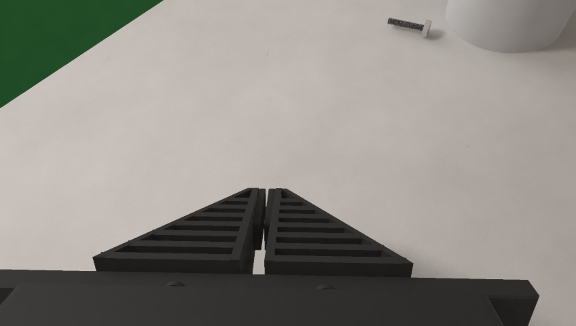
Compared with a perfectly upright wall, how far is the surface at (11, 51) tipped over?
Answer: 0°
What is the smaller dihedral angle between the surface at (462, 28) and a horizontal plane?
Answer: 90°
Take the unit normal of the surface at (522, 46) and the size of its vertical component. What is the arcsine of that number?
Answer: 0°
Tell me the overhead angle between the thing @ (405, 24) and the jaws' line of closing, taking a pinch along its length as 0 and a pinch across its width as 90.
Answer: 25°
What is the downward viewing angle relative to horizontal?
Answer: 56°
